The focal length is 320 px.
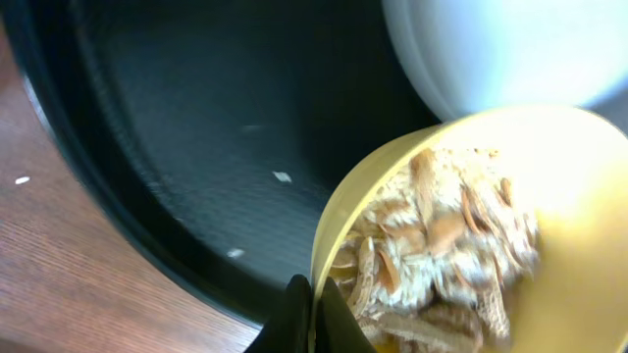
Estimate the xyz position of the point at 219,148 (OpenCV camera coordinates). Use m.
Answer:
(-0.047, -0.014, 0.164)

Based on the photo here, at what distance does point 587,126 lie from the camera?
0.286 ft

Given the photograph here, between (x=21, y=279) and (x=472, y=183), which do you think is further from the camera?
(x=21, y=279)

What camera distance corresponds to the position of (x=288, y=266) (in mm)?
185

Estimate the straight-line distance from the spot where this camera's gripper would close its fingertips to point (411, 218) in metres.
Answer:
0.04

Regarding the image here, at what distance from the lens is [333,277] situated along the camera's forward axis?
109 mm

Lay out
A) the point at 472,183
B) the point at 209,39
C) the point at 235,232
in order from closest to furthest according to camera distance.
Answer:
1. the point at 472,183
2. the point at 209,39
3. the point at 235,232

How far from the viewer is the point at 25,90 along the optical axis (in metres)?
0.15

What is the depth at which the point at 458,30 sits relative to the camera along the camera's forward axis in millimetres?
165

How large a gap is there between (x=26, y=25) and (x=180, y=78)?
5.9 centimetres

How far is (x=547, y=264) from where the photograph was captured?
0.12 m

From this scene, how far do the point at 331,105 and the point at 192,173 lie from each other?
8.0 cm

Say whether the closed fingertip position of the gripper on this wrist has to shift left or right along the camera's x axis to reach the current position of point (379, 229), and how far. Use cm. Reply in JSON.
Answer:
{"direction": "right", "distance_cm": 2.4}

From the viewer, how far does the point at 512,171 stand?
111 mm

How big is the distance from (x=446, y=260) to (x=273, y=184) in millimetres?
95

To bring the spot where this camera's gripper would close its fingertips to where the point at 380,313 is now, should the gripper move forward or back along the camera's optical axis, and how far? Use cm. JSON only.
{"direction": "forward", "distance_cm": 1.8}

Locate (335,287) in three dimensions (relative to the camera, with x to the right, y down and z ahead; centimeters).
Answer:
(0.6, 3.0, 8.4)

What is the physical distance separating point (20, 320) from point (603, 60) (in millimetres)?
357

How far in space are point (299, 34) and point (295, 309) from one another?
0.13 metres

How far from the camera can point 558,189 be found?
0.357ft

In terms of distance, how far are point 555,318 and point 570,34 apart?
0.15 metres

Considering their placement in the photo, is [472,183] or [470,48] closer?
[472,183]

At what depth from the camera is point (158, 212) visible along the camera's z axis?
0.16 meters

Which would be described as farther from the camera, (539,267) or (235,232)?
(235,232)

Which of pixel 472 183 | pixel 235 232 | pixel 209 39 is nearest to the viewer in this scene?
pixel 472 183

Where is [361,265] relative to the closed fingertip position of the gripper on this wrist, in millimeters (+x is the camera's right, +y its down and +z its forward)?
(18, -4, 16)

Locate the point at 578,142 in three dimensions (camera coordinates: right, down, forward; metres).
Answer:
(0.079, -0.010, 0.093)
